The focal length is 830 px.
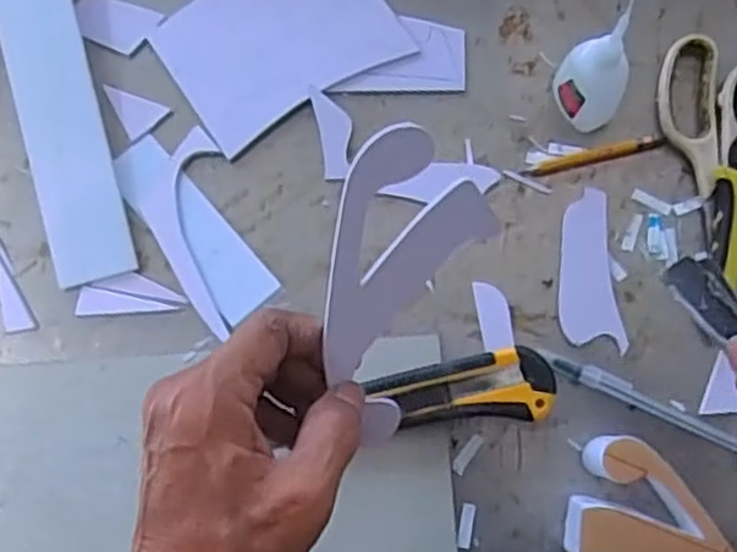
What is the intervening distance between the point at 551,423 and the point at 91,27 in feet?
1.261

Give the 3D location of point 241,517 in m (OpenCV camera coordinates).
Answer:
(-0.046, 0.087, 0.298)

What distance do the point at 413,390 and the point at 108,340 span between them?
19.0cm

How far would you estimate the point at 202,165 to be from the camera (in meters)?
0.524

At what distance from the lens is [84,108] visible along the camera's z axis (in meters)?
0.522

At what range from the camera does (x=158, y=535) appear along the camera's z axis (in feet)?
1.007

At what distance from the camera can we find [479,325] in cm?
49.7

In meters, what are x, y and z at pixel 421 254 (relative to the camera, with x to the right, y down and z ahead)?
(0.022, -0.009, 0.347)

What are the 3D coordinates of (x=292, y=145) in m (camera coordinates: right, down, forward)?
(-0.048, -0.082, 0.522)

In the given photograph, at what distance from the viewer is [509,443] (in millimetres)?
483

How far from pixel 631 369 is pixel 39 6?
425mm

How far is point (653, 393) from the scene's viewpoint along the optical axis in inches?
19.04

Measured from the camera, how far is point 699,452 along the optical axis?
478 mm

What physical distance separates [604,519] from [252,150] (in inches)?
11.89

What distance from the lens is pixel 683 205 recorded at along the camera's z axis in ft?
1.646

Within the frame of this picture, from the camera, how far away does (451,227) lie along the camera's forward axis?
1.133 feet

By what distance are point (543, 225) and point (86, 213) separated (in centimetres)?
28.2

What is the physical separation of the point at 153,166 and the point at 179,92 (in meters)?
0.052
